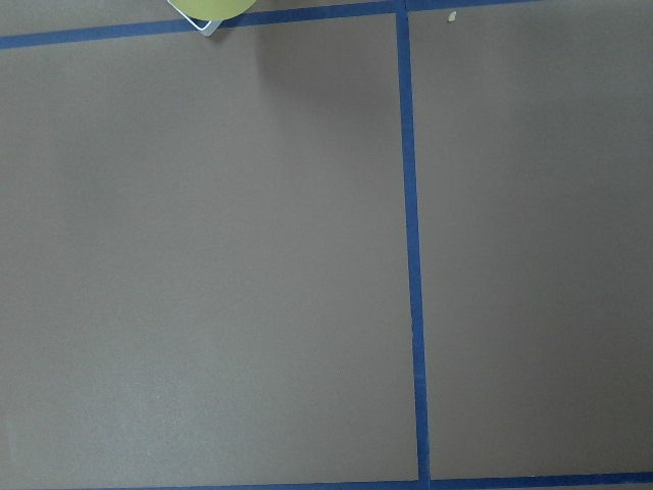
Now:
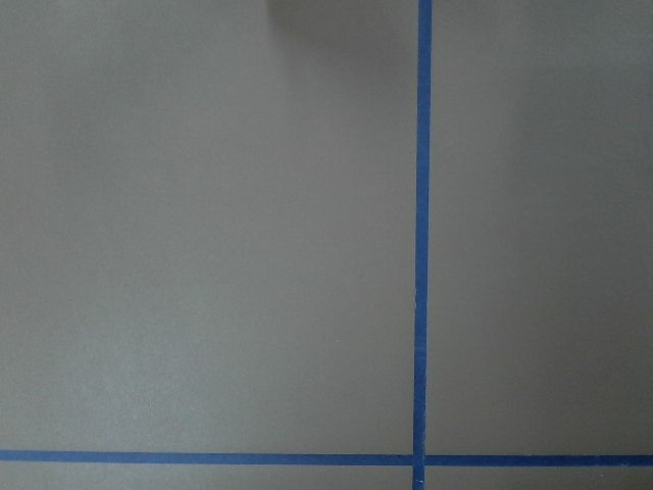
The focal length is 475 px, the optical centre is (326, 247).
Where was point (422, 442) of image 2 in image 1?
[427, 467]
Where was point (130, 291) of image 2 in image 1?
[140, 332]
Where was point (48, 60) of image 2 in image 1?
[57, 121]
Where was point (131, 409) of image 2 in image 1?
[144, 446]
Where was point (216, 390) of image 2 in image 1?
[225, 424]
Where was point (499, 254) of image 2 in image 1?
[490, 281]
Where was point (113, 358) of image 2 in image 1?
[126, 397]
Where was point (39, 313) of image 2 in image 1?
[55, 357]
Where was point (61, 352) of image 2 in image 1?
[77, 393]
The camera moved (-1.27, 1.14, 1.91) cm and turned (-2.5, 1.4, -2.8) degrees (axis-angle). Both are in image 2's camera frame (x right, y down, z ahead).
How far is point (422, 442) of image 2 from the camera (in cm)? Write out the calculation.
In image 1: (427, 467)
Lens distortion: small
With the camera's turn undone = (427, 467) rotated by (2.5, -1.4, 2.8) degrees = (403, 446)
Shift in x = 403 − 422 = -19 px
Pixels from centre = 403 − 326 = 77 px
Depth = (focal length × move right − pixels from centre × move ahead) ÷ shift = (475 × (-1.27) − 77 × 1.91) ÷ (-19) = (-603.25 − 147.07) ÷ (-19) = -750.32 ÷ (-19) = 39.5 cm
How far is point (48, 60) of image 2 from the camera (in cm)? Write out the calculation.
In image 1: (57, 121)
Lens distortion: small
With the camera's turn undone = (57, 121) rotated by (2.5, -1.4, 2.8) degrees = (45, 83)
Shift in y = 83 − 60 = 23 px
Pixels from centre = 83 − 247 = -164 px
Depth = (focal length × move down − pixels from centre × move ahead) ÷ shift = (475 × 1.14 − (-164) × 1.91) ÷ 23 = (541.5 − (-313.24)) ÷ 23 = 854.74 ÷ 23 = 37.2 cm
